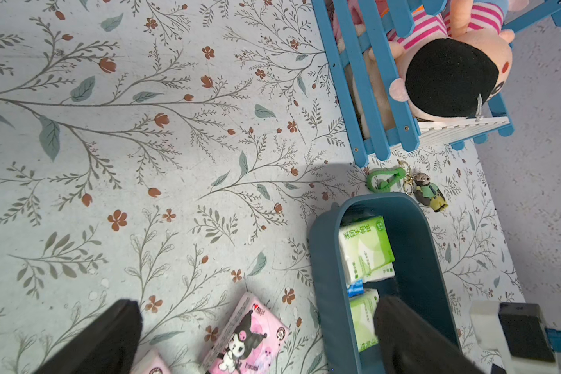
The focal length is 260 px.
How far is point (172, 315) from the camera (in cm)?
24.8
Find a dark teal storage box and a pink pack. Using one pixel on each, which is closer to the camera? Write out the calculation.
Dark teal storage box: pixel (417, 285), depth ≈ 36.1 cm
Pink pack: pixel (245, 350), depth ≈ 24.1 cm
Depths: 24.1 < 36.1
Closer: pink pack
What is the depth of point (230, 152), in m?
0.32
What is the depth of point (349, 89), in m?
0.42
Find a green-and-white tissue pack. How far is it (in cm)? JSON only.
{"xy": [365, 241], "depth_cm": 29.7}
